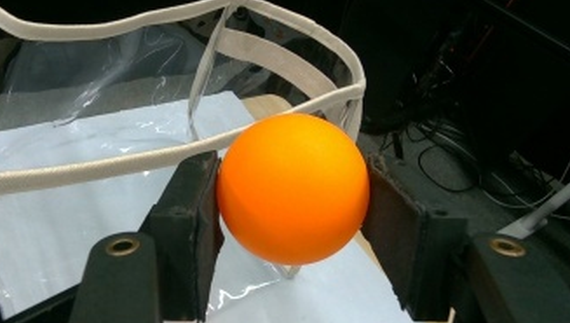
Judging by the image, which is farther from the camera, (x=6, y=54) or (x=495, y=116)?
(x=495, y=116)

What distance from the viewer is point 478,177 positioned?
1689 mm

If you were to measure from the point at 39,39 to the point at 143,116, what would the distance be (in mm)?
256

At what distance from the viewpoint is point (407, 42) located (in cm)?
149.8

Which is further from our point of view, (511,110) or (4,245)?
(511,110)

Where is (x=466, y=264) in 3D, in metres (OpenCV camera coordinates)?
(0.032, 0.018, 0.070)

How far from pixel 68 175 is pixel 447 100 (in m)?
2.035

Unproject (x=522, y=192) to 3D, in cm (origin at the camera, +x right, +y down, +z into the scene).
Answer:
(103.0, 13.7, 171.2)

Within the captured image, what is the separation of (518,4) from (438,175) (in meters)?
0.775

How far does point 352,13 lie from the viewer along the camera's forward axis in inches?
54.37

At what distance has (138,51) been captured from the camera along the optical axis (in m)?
0.278

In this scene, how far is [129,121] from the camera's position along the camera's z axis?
0.455 m

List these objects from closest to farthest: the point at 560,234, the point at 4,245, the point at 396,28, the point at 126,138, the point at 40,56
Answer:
the point at 40,56, the point at 4,245, the point at 126,138, the point at 396,28, the point at 560,234

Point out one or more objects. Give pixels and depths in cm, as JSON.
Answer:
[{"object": "orange ball", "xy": [293, 189], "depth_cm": 8.1}]

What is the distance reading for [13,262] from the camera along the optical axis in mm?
304

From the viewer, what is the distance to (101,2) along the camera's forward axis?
992 millimetres

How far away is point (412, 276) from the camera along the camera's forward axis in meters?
0.074

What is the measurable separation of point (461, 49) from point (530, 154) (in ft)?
1.867
